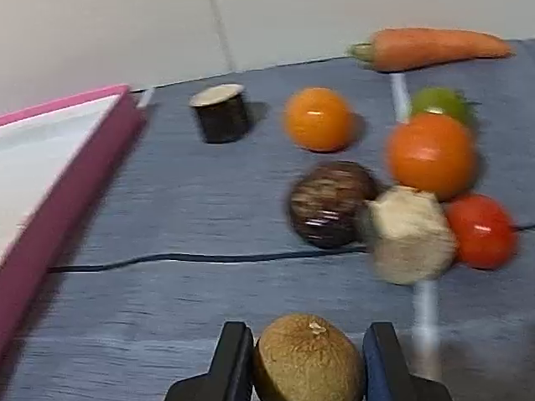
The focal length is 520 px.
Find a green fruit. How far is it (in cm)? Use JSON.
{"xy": [436, 100], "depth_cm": 24.4}
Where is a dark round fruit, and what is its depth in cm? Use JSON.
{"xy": [324, 205], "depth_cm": 21.1}
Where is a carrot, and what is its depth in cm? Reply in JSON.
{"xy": [408, 46], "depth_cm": 32.9}
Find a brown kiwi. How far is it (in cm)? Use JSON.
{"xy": [306, 365], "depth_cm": 10.5}
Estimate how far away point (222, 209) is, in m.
0.26
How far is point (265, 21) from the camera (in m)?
0.37
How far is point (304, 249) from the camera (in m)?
0.22
